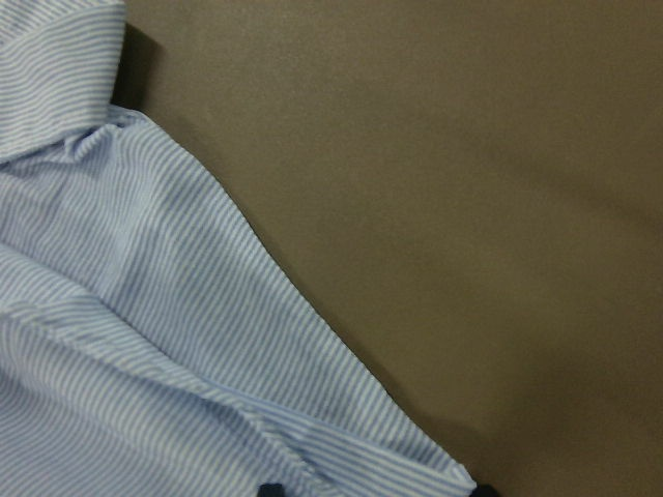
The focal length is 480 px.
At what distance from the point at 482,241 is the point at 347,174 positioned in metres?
0.050

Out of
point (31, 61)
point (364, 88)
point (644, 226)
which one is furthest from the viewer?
point (31, 61)

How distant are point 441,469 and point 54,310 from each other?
141 millimetres

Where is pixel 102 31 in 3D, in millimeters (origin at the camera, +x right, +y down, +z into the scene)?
(-86, -80, 178)

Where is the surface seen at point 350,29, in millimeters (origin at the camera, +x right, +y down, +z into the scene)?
(6, -77, 171)

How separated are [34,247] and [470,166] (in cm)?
17.1

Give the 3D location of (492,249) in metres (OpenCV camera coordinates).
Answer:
(0.051, 0.001, 0.152)

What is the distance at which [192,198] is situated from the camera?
17.3cm

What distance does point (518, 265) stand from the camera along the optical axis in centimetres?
15.0

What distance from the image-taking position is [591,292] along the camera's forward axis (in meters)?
0.144

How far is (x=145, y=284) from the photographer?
0.176m

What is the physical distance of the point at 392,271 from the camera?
6.29 inches

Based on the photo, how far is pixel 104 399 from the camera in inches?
6.51

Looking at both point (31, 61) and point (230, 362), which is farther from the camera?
point (31, 61)

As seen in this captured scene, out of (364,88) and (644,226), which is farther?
(364,88)

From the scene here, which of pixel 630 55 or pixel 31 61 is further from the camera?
pixel 31 61

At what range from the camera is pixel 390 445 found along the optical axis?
5.97 inches

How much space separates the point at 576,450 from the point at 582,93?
0.109 metres

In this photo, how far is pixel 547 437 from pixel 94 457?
153mm

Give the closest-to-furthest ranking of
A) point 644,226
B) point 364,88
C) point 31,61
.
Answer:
1. point 644,226
2. point 364,88
3. point 31,61

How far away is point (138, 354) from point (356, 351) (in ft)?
0.247

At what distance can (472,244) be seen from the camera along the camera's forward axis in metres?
0.154

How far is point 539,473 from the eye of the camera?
14.4cm
